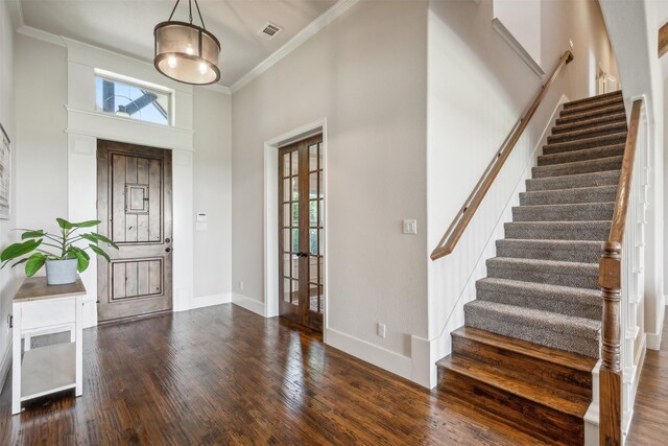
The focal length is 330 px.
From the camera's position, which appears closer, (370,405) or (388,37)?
(370,405)

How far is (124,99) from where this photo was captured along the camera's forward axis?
4.35m

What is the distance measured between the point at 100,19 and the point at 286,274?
137 inches

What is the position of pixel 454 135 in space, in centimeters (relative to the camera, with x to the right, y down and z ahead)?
(103, -75, 278)

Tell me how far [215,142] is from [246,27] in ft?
6.33

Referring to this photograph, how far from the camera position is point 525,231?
3.41 meters

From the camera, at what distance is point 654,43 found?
2.31 m

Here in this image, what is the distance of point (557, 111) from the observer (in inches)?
199

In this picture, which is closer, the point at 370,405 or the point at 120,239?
the point at 370,405

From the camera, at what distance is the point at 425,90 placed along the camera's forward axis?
2.52 metres

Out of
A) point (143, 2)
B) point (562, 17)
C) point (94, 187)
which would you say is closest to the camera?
point (143, 2)

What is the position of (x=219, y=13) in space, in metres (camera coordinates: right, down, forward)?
(-1.16, -2.14, 3.31)

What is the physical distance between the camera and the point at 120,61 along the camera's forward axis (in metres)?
4.20

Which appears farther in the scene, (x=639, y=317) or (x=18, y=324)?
(x=639, y=317)

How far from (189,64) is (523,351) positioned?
3.23m

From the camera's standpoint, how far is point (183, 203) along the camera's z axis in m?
4.66

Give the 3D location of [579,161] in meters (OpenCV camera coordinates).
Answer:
(2.92, -0.73, 3.87)

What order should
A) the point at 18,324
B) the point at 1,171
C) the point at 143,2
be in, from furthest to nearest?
the point at 143,2
the point at 1,171
the point at 18,324

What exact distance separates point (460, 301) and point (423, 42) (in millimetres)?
2141

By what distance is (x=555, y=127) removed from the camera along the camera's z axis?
4.78m

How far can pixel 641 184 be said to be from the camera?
2.46m

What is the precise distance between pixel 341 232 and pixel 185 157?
9.38ft

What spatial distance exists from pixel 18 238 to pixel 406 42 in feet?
14.2
